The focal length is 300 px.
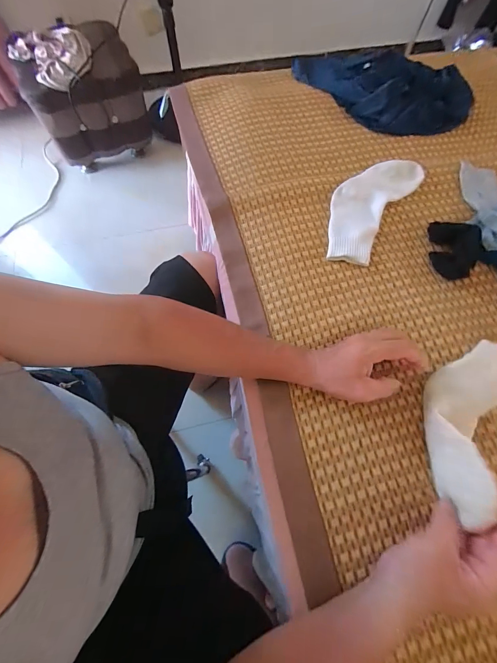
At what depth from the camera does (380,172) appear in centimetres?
55.2

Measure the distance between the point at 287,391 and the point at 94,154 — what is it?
134.8cm

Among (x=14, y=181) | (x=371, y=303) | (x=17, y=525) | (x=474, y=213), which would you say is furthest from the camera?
(x=14, y=181)

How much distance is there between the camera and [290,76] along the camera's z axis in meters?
0.730

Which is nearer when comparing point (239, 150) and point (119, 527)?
point (119, 527)

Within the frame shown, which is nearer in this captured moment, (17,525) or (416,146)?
(17,525)

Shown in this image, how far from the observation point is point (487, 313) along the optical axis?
1.557 ft

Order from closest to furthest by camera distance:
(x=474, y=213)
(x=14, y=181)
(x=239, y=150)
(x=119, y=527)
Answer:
(x=119, y=527) → (x=474, y=213) → (x=239, y=150) → (x=14, y=181)

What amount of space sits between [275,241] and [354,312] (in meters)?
0.185

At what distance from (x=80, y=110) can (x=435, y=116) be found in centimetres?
113.7

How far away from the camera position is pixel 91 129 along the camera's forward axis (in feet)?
3.635

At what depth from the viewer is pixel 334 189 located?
554mm

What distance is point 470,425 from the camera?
384mm

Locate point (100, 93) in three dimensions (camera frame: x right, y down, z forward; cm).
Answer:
(-53.2, -86.0, 105.2)

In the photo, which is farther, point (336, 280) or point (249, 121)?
point (249, 121)

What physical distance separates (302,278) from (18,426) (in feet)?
1.351

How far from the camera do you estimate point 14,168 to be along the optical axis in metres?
1.356

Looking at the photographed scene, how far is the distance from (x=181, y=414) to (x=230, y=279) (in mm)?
571

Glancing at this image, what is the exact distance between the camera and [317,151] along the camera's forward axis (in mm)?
598

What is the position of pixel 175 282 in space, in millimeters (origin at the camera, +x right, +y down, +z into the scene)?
(-138, -93, 561)

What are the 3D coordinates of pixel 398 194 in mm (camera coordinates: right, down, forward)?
(283, -258, 549)

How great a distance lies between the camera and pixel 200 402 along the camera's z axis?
3.120ft

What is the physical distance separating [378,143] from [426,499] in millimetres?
649
